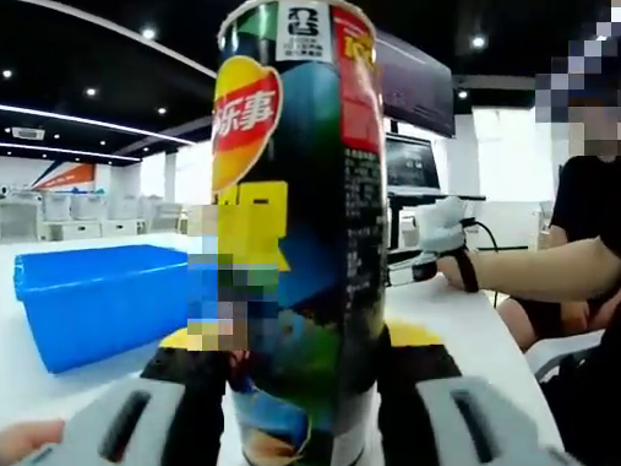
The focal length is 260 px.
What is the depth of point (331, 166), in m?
0.068
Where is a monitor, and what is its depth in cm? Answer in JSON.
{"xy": [410, 166], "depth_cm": 93.9}
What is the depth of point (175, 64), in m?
2.931
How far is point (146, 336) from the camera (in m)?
0.195
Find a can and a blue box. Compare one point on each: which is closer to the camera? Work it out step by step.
Can: pixel (297, 136), depth ≈ 6.8 cm
Blue box: pixel (94, 302), depth ≈ 15.0 cm
Compare the depths: 6.8 < 15.0
Answer: can
